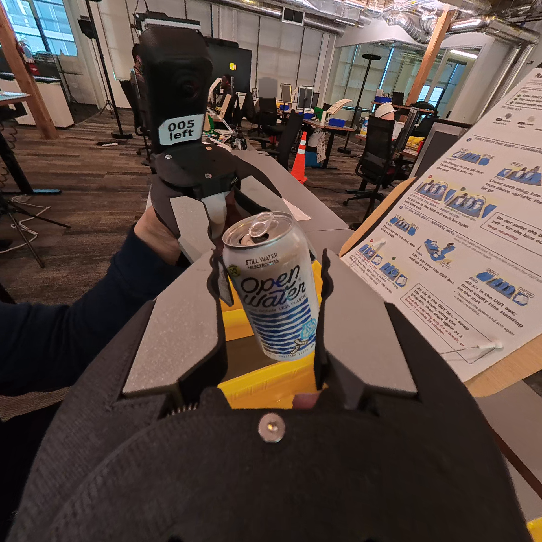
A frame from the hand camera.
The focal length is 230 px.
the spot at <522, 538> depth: 0.04 m
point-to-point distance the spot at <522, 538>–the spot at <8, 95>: 3.26 m
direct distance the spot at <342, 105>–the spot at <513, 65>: 4.20 m
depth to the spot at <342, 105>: 4.27 m
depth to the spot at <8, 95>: 1.89 m
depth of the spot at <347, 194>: 3.50 m
